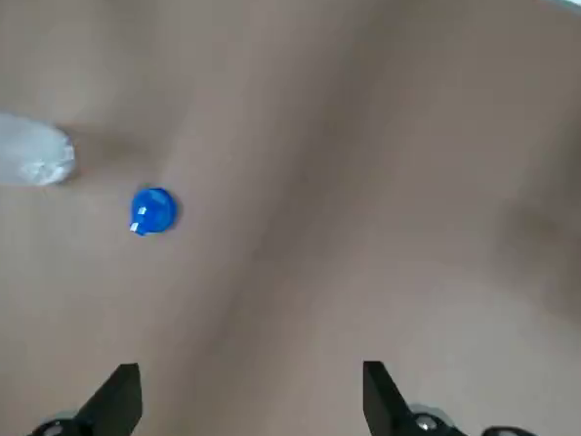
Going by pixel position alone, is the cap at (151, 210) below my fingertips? No.
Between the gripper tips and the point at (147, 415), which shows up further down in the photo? The point at (147, 415).
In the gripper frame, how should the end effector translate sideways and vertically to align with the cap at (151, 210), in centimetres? Left: 16.0 cm, then up: 4.1 cm.
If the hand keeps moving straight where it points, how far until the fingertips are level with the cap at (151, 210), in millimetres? 361 mm.
